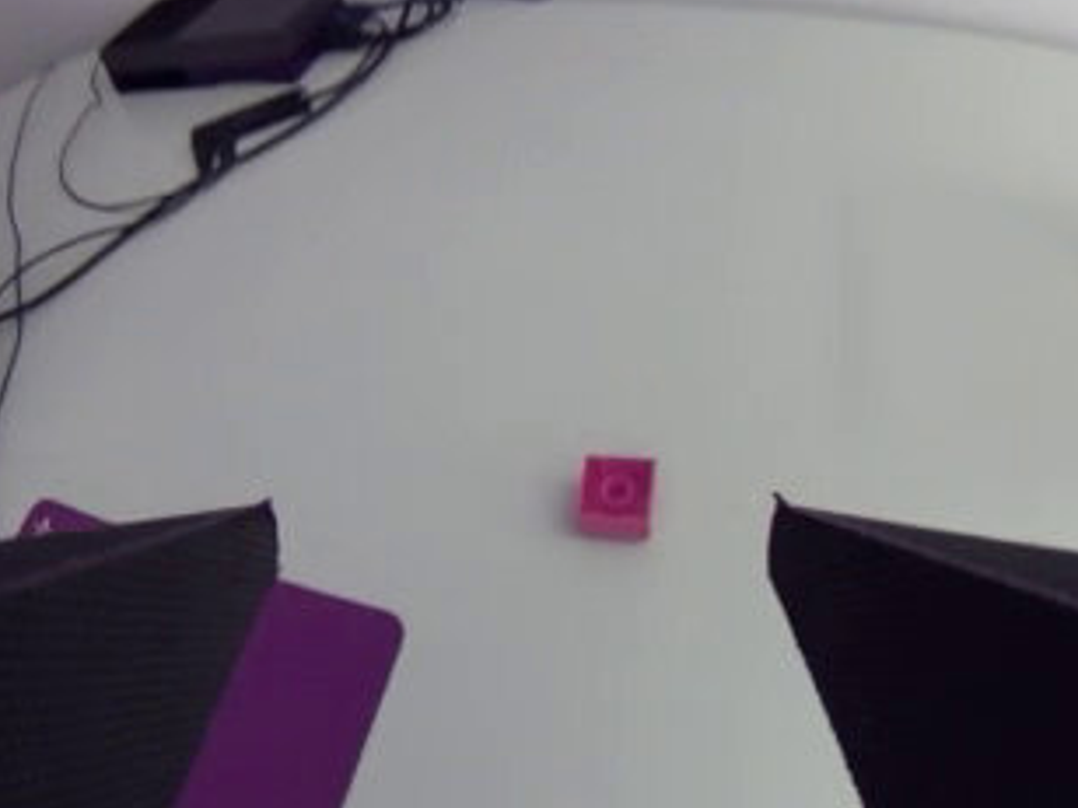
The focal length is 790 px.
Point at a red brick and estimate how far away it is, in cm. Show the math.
Location: (621, 498)
Edge pixels: (608, 541), (616, 454)
Size in pixels = √((616 - 608)² + (541 - 454)²) = 87 px
True size ≈ 3.9 cm
Distance from the camera = focal length × true size / size in pixels = 790 × 3.9 / 87 = 35.4 cm
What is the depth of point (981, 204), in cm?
44.3
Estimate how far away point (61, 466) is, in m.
0.417
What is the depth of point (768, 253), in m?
0.442
